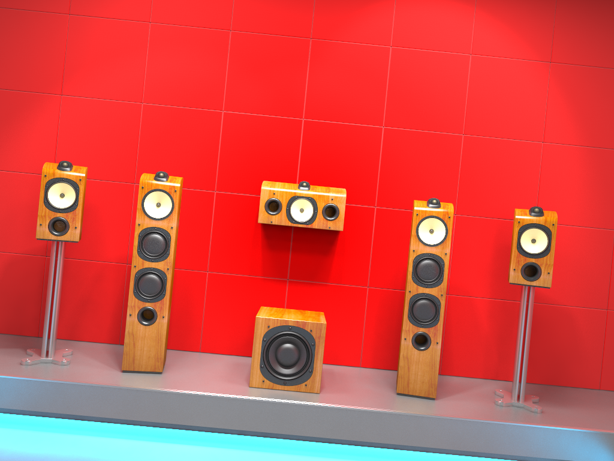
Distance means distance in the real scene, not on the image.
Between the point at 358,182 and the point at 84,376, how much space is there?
187 centimetres

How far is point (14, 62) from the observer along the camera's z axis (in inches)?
129

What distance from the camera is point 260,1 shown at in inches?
130

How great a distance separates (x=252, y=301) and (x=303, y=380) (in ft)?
2.49

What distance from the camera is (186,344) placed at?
3.29 metres

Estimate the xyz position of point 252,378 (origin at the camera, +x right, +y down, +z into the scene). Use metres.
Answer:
(-0.27, 0.75, 2.68)

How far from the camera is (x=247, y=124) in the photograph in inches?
130

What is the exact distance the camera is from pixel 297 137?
3296 millimetres

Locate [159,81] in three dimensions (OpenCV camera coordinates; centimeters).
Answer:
(-91, -92, 329)

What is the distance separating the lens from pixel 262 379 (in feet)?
8.80

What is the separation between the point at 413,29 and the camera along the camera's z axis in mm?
3302

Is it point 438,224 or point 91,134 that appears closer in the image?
point 438,224

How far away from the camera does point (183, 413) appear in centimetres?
250

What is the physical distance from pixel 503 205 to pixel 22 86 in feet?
10.1

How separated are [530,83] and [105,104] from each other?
2643mm

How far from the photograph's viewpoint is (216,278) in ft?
10.8

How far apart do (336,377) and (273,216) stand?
0.98 m

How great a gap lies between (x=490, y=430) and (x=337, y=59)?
2255 mm

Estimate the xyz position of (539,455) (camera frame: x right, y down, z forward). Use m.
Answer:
(1.10, 1.06, 2.52)

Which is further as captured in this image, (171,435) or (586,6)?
(586,6)

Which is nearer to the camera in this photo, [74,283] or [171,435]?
[171,435]
